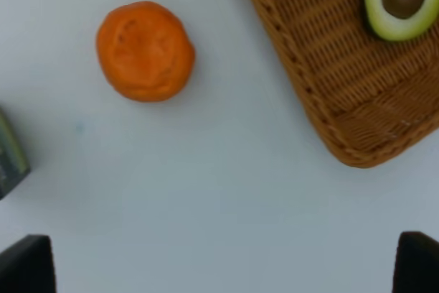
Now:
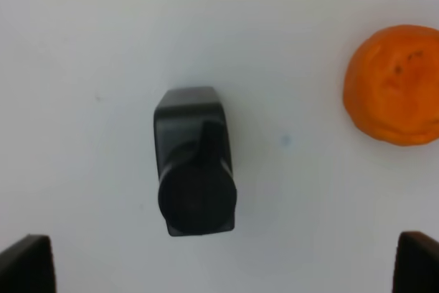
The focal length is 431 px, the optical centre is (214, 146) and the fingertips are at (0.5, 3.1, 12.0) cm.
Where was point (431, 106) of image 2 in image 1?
[160, 59]
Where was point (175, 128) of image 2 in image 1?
out of view
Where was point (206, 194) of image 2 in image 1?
out of view
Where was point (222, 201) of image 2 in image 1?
out of view
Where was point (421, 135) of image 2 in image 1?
[164, 86]
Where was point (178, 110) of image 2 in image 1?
out of view
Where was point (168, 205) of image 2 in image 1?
out of view
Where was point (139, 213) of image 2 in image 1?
out of view
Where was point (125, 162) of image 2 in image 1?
out of view
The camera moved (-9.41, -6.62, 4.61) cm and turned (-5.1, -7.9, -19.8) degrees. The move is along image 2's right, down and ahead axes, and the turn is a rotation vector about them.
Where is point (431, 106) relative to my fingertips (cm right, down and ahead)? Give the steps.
Same point in image 1: (160, 59)
Lens distortion: small
Without the rotation = (160, 59) rotated by (5.1, 7.9, 19.8) degrees = (258, 16)
Parallax in x = 258 − 431 = -173 px
Pixels from centre = 258 − 214 = 44 px
Depth = (focal length × move right − pixels from centre × move ahead) ÷ parallax = (431 × (-9.41) − 44 × 4.61) ÷ (-173) = (-4055.71 − 202.84) ÷ (-173) = -4258.55 ÷ (-173) = 24.6 cm
Right of the camera ≈ 12.2 cm
Down from the camera ≈ -2.2 cm
Offset = (right, down, depth) − fingertips = (12.2, -2.2, 24.6) − (0.5, 3.1, 12.0) = (11.7, -5.3, 12.6) cm
Between the fingers? no
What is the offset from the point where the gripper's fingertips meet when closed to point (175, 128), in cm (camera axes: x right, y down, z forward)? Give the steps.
Same point in image 1: out of view, so can't triangulate
Estimated depth ≈ 21.1 cm
Right of the camera = (x − centre x) × depth ÷ focal length = (175 − 214) × 21.1 ÷ 431 = -1.9 cm
Down from the camera = (y − centre y) × depth ÷ focal length = (128 − 146) × 21.1 ÷ 431 = -0.9 cm
Offset = (right, down, depth) − fingertips = (-1.9, -0.9, 21.1) − (0.5, 3.1, 12.0) = (-2.4, -4.0, 9.1) cm
Between the fingers? no
